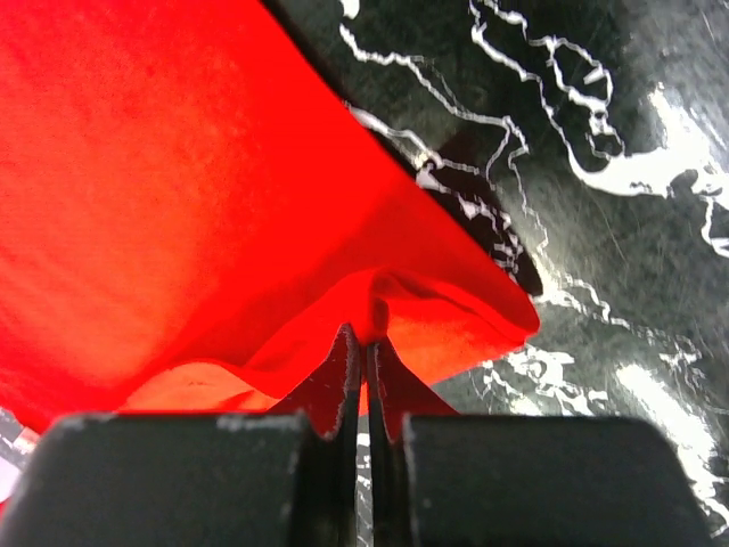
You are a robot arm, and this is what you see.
Query: Pick the nearer of the spot at pixel <305, 308> and the spot at pixel <218, 356>.
Result: the spot at pixel <305, 308>
Query: What distance is the spot at pixel <661, 41> from the camera at? Report lengths in mm. A rough figure will do.
Result: ~120 mm
Query: does the spot at pixel <514, 241> exceed 80 mm in distance from the camera
Result: yep
Query: Distance between the spot at pixel <305, 308> and the spot at pixel <211, 264> please
Report lengths in mm. A rough figure will do.
Result: ~57 mm
Query: From the viewpoint of this shot, is the spot at pixel <698, 292> under 300 mm away?
Result: yep
